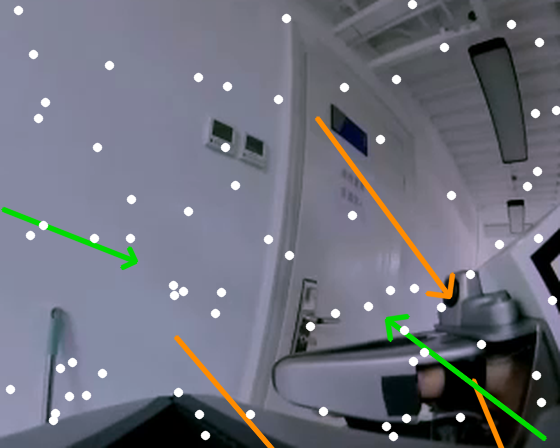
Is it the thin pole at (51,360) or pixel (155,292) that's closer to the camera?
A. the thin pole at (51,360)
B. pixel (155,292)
A
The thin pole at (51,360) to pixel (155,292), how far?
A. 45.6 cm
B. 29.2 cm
B
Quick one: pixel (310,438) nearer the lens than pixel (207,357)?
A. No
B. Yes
B
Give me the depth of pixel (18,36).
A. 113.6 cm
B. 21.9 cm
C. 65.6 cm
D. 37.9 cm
D
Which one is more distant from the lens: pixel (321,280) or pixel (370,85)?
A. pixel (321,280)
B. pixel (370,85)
B
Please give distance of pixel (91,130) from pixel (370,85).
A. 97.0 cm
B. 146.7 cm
B
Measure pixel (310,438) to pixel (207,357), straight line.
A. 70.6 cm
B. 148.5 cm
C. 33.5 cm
A
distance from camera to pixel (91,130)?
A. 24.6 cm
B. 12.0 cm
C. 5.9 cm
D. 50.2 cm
D
